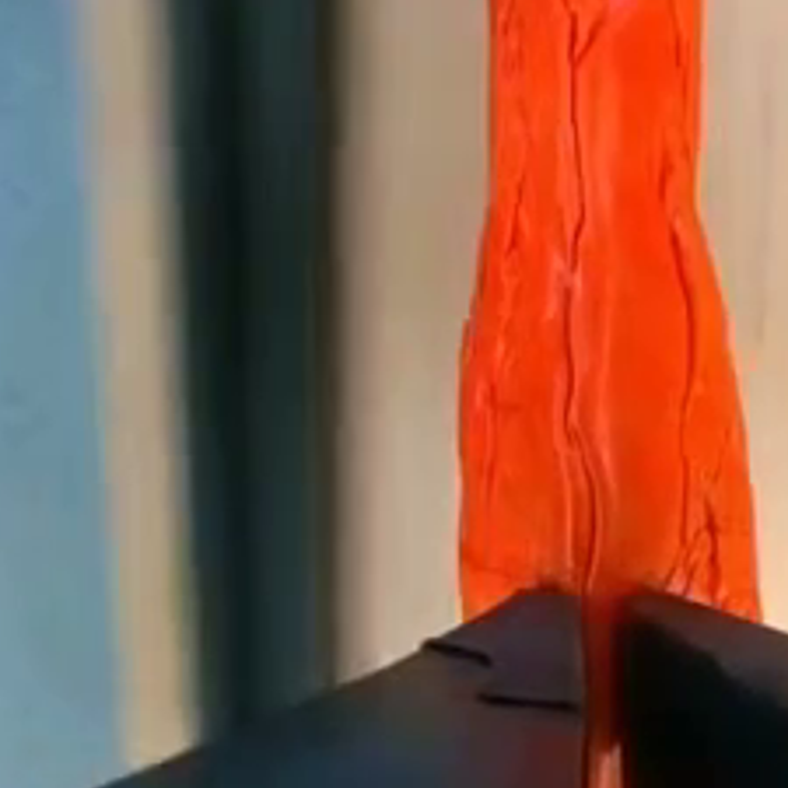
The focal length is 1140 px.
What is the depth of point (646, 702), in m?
0.090
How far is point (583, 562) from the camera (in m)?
0.102
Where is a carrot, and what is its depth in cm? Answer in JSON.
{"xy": [604, 425], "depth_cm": 10.2}
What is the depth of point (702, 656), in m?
0.078
